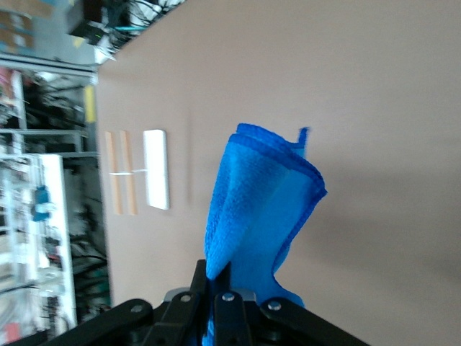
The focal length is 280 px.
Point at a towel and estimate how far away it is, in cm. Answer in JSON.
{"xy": [268, 191], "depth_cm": 13.8}
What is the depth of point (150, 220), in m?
0.95
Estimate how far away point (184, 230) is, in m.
0.79
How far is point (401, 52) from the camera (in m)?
0.36
